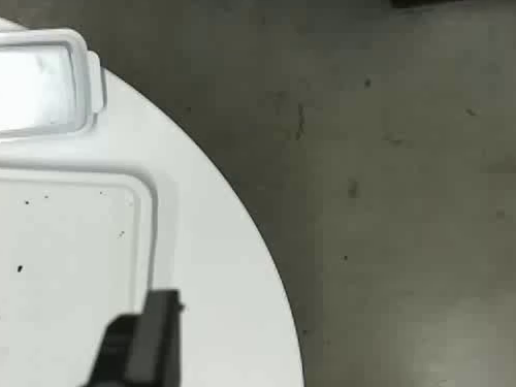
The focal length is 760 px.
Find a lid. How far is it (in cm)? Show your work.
Location: (4, 85)
Endpoints: (3, 32), (9, 139)
Span in pixels = √((9 - 3)² + (139 - 32)²) = 107 px
Actual span ≈ 9.6 cm
Distance = focal length × actual span / span in pixels = 760 × 9.6 / 107 = 68.2 cm
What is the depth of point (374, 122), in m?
1.552
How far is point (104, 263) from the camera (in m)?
0.764
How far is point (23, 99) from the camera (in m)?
0.693
